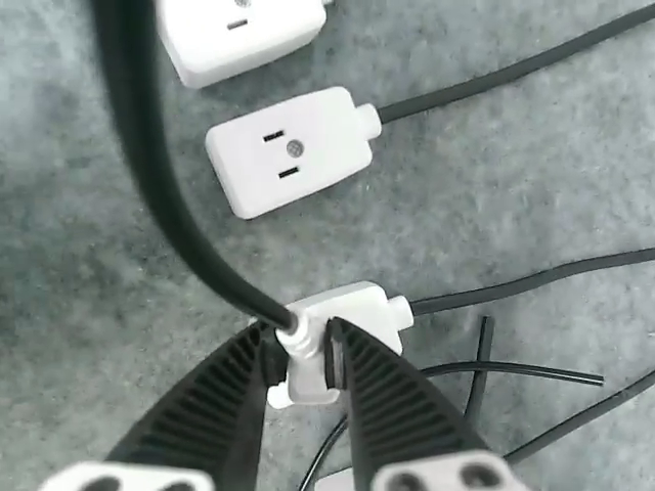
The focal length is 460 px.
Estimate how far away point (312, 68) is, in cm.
16.9
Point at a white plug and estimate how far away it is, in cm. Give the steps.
Pixel: (278, 153)
Edges: (219, 178), (376, 113)
Apparent span = √((376 - 219)² + (178 - 113)²) = 170 px
Physical span ≈ 6.0 cm
Depth = focal length · physical span / apparent span = 460 · 6.0 / 170 = 16.2 cm
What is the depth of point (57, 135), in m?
0.154
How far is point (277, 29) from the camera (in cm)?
14.6
